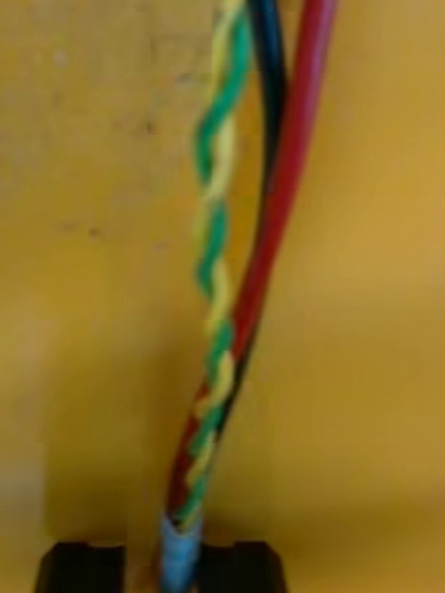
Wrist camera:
Operator: So is the surface at (424, 270) further from the camera than 200 millimeters, would you say? (yes/no)
Robot: No
Operator: Measure the surface at (403, 362) to the surface at (56, 249), straight line. Answer in millimetres. Roughly is fine. Use a full sentence.
Robot: Measured in 3D, the distance from the surface at (403, 362) to the surface at (56, 249) is 35 millimeters.
Operator: How far off is the surface at (130, 424) from whoever took this picture, in millimetres? Roughly is fine. Use a full sentence.
Robot: The surface at (130, 424) appears at a camera distance of 79 millimeters.
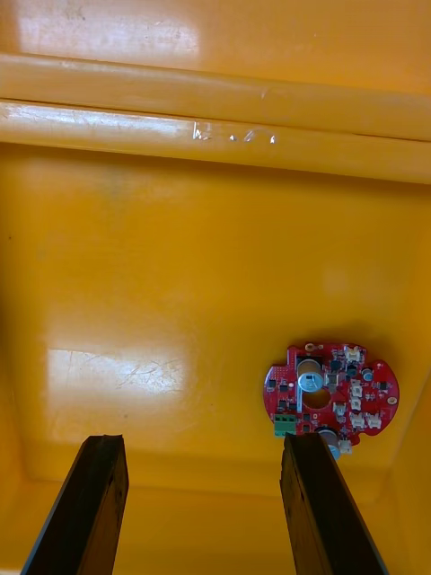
Operator: So is the surface at (216, 134) further from the camera than 56 millimeters, would you say? (yes/no)
Robot: Yes
Operator: Measure the surface at (388, 440) to the surface at (118, 280), straight line. Answer in millimetres. Roughly is fine. Use a full sentence.
Robot: Measured in 3D, the distance from the surface at (388, 440) to the surface at (118, 280) is 239 millimeters.
Operator: How far off is the surface at (80, 199) from whoever took this picture, in millimetres? Roughly is fine. Use a full sentence.
Robot: The surface at (80, 199) appears at a camera distance of 207 millimeters.
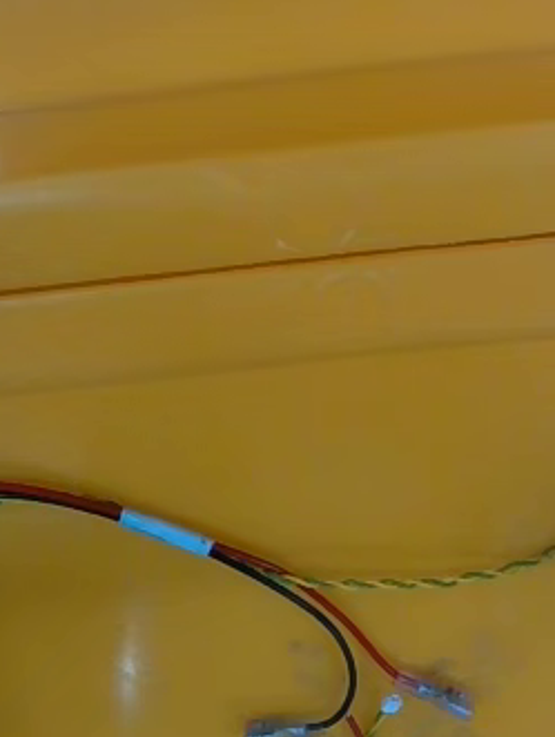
Operator: So is the surface at (141, 551) further from the camera than 500 millimeters, would you say? (yes/no)
Robot: No
Operator: Measure the surface at (219, 711) to the surface at (357, 608), straight line. Answer in millimetres. Roughly is fine. Use a full sentence.
Robot: Measured in 3D, the distance from the surface at (219, 711) to the surface at (357, 608) is 51 millimeters.
Operator: How far off is the surface at (219, 711) from whoever took this picture, in millimetres? Roughly is fine. Use a full sentence.
Robot: The surface at (219, 711) appears at a camera distance of 234 millimeters.
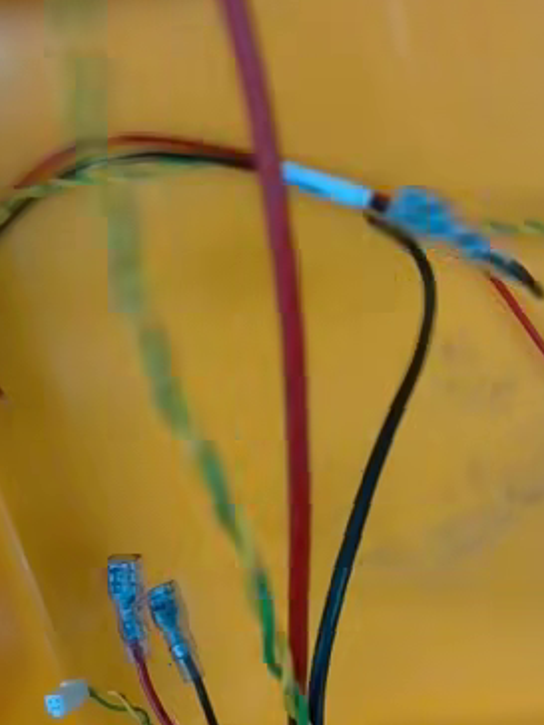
Operator: So is the surface at (126, 311) further from the camera than 370 millimeters, would you say? (yes/no)
Robot: No
Operator: Measure the surface at (503, 80) to the surface at (186, 236), straight line. Answer in millimetres. Roughly is fine. Use a full sentence.
Robot: Measured in 3D, the distance from the surface at (503, 80) to the surface at (186, 236) is 77 millimeters.
Operator: How far off is the surface at (495, 526) from whoever took this picture, in millimetres? Roughly is fine. Use a full sentence.
Robot: The surface at (495, 526) appears at a camera distance of 209 millimeters.
